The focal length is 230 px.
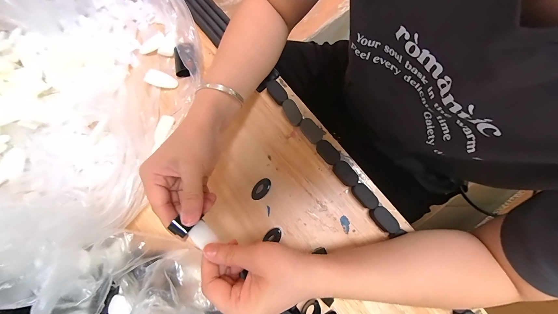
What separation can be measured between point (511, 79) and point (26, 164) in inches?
21.46

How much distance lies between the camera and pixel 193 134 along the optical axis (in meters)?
0.233

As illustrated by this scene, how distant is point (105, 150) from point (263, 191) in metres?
0.231

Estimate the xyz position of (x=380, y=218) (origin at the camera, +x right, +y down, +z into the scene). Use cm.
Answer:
(12.8, 7.7, 29.6)

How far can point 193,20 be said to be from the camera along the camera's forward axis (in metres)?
0.367

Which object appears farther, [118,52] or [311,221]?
[118,52]

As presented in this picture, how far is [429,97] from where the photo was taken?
9.63 inches

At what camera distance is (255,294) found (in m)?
0.193

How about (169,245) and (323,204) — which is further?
(323,204)

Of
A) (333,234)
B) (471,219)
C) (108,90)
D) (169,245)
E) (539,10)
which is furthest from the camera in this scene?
(471,219)

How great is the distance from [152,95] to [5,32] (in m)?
0.257

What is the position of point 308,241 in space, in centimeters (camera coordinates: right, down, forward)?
(4.0, 11.4, 31.5)

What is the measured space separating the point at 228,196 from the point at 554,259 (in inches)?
12.77

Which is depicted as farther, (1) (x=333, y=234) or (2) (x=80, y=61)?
(2) (x=80, y=61)

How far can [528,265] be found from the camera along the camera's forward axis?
20.5cm

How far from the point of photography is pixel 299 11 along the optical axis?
332 mm

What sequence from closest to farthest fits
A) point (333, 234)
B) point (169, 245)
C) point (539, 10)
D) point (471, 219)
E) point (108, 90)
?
point (539, 10), point (169, 245), point (333, 234), point (108, 90), point (471, 219)

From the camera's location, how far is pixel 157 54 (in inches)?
14.62

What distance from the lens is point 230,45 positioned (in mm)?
299

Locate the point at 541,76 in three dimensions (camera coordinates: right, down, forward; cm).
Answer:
(16.2, -4.9, 14.5)

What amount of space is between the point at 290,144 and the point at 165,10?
0.272 meters

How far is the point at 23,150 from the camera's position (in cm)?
33.4

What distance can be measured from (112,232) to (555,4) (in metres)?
0.411
